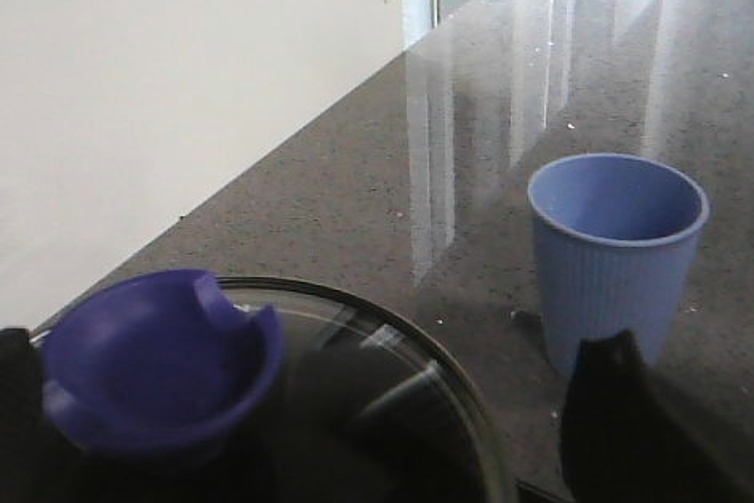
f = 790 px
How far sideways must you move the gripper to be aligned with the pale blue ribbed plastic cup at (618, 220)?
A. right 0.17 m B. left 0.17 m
A
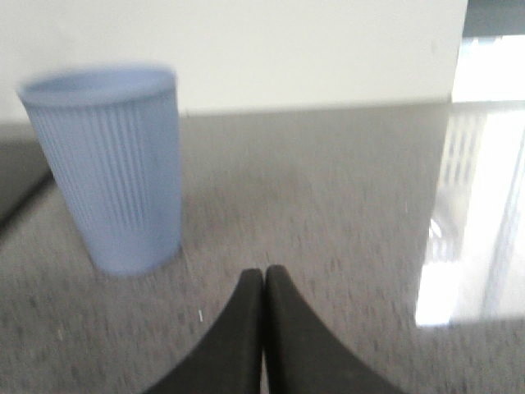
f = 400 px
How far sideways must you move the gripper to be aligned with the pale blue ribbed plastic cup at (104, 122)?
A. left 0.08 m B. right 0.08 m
A
